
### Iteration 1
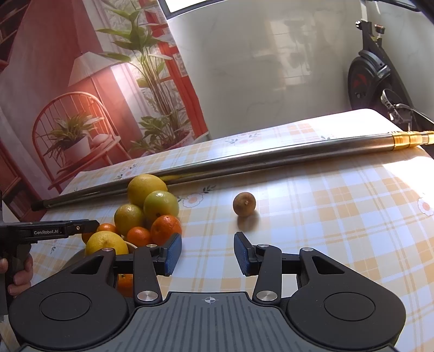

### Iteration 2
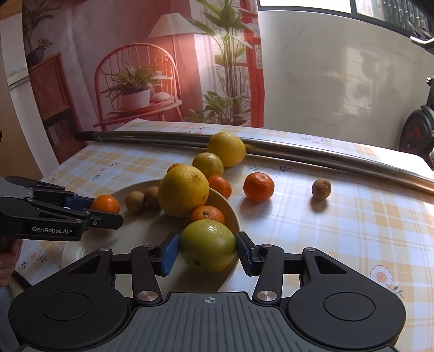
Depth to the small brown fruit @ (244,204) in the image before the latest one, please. approx. 22.4 cm
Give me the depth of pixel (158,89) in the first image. approx. 95.0 cm
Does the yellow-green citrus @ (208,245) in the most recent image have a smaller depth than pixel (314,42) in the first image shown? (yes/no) yes
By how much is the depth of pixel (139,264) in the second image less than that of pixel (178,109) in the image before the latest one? 97.8 cm
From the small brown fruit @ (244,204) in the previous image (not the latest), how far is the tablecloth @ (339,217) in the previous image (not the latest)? approx. 11.0 cm
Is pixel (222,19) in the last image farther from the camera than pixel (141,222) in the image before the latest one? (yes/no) yes
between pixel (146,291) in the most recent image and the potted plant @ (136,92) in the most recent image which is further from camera the potted plant @ (136,92) in the most recent image
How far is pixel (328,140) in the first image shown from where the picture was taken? approx. 24.8 cm
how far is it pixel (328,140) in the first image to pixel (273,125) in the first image approx. 118.3 cm
